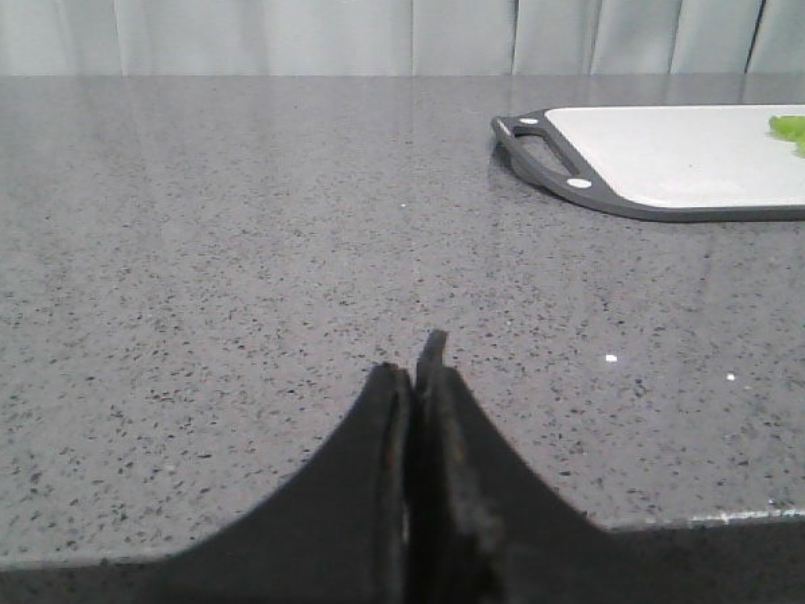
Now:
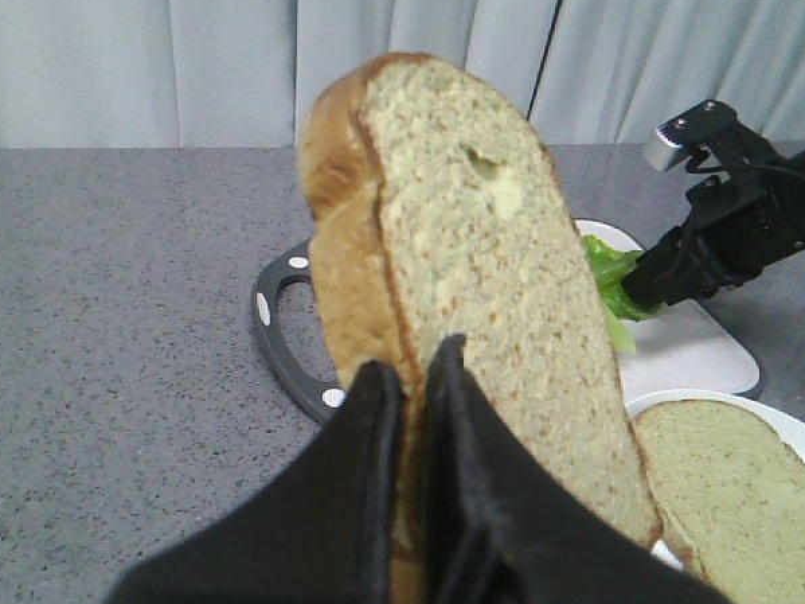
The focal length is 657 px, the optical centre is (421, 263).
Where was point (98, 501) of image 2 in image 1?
[373, 224]
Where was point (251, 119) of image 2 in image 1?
[476, 47]
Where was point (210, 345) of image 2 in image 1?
[455, 161]
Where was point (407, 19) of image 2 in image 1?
out of view
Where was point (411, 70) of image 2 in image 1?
out of view
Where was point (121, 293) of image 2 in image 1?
[375, 138]
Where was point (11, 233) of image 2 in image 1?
[284, 111]
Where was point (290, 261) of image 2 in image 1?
[522, 120]
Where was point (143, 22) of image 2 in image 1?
out of view
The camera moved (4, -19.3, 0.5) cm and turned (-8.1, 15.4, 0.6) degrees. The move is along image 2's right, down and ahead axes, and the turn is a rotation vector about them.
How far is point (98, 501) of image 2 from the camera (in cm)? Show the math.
Match in image 1: (373, 224)
Lens distortion: small
With the camera's turn undone = (373, 224) rotated by (8.1, -15.4, -0.6) degrees = (183, 125)
Parallax in y = 125 - 501 = -376 px
Pixels from centre = 125 - 263 = -138 px
Depth = (focal length * move down - pixels from centre * move ahead) / parallax = (657 * (-19.3) - (-138) * 0.5) / (-376) = (-12680.1 - (-69)) / (-376) = -12611.1 / (-376) = 33.5 cm
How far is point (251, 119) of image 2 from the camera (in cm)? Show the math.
Match in image 1: (476, 47)
Lens distortion: small
With the camera's turn undone = (476, 47) rotated by (8.1, -15.4, -0.6) degrees = (293, -66)
Parallax in y = -66 - 119 = -185 px
Pixels from centre = -66 - 263 = -329 px
Depth = (focal length * move down - pixels from centre * move ahead) / parallax = (657 * (-19.3) - (-329) * 0.5) / (-185) = (-12680.1 - (-164.5)) / (-185) = -12515.6 / (-185) = 67.7 cm
